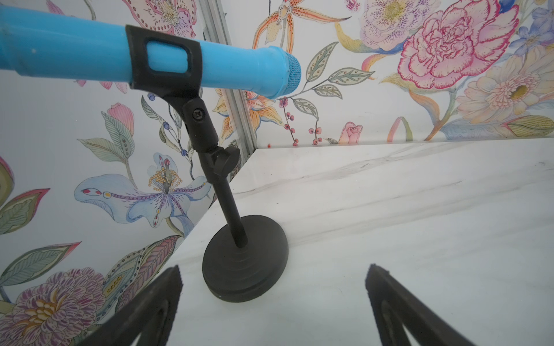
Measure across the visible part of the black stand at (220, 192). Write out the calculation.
Actual size ≈ 23.7 cm
Endpoints: (159, 32), (259, 295)
Size in the image = sqrt((259 - 159)^2 + (295 - 32)^2) = 281 px
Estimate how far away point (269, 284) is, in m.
0.215
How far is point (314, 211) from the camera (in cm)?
30.0
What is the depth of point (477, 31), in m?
0.326
